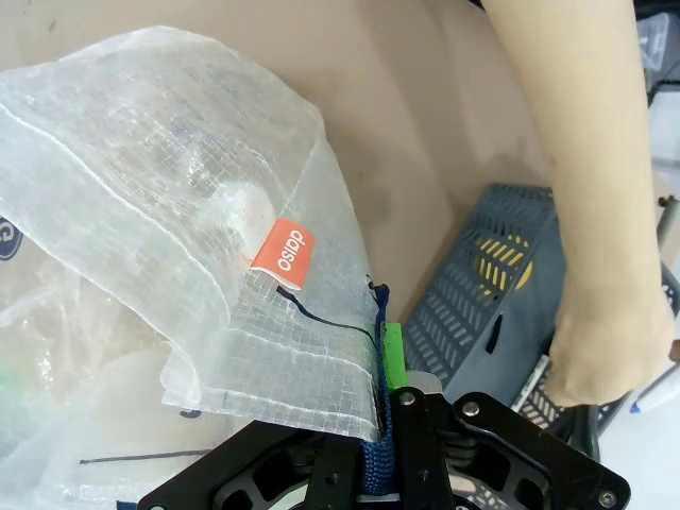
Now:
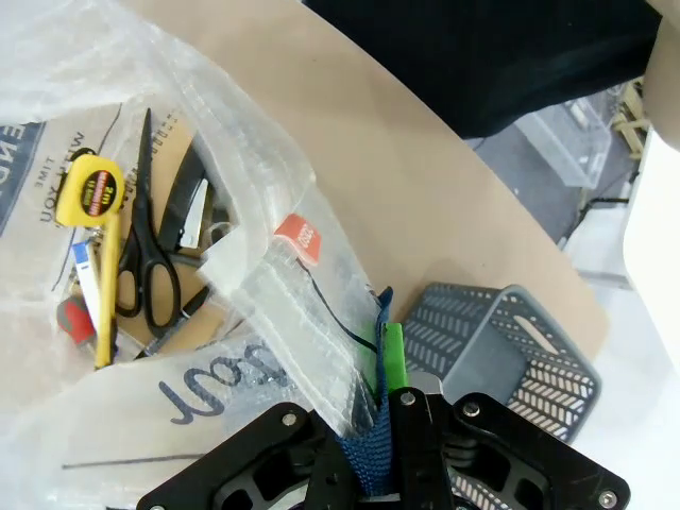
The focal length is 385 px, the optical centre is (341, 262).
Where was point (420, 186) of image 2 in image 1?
[463, 77]
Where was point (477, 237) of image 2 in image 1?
[536, 128]
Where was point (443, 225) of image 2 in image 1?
[496, 118]
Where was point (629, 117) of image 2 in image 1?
out of view
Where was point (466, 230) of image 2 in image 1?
[523, 120]
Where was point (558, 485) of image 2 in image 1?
on the gripper
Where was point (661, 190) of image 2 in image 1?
out of view
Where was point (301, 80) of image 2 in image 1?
out of view
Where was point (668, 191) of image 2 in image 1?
out of view
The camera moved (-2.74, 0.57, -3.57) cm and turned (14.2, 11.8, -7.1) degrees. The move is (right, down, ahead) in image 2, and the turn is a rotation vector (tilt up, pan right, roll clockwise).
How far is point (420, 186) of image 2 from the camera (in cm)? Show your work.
Match in image 1: (463, 77)
Lens distortion: too large to triangulate
Depth ~ 41.3 cm
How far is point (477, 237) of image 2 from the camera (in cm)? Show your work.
Match in image 1: (536, 128)
Lens distortion: too large to triangulate
Depth ~ 44.2 cm
